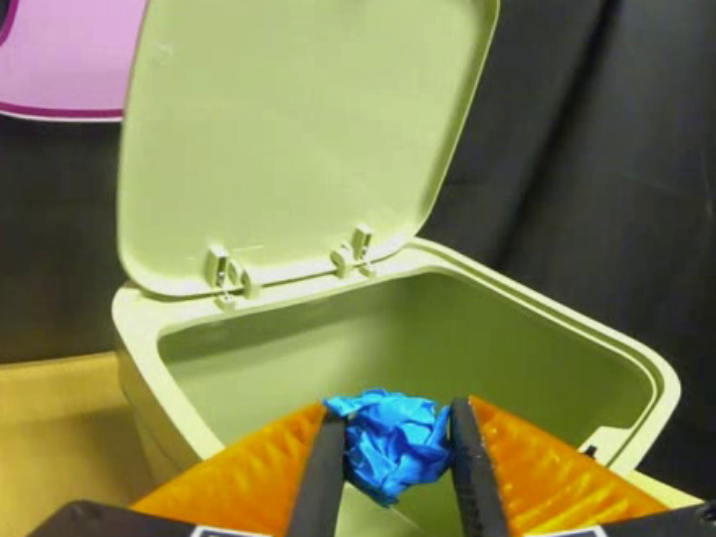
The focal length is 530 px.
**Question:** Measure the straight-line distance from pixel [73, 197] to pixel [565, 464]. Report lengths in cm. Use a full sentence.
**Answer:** Measured point to point, pixel [73, 197] and pixel [565, 464] are 38.5 cm apart.

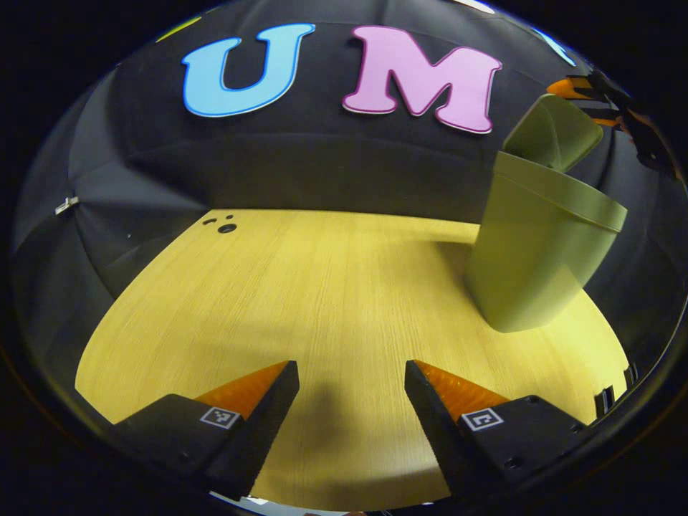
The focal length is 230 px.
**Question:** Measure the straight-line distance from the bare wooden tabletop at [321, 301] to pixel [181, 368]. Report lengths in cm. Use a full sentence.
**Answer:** Measured point to point, the bare wooden tabletop at [321, 301] and pixel [181, 368] are 25.3 cm apart.

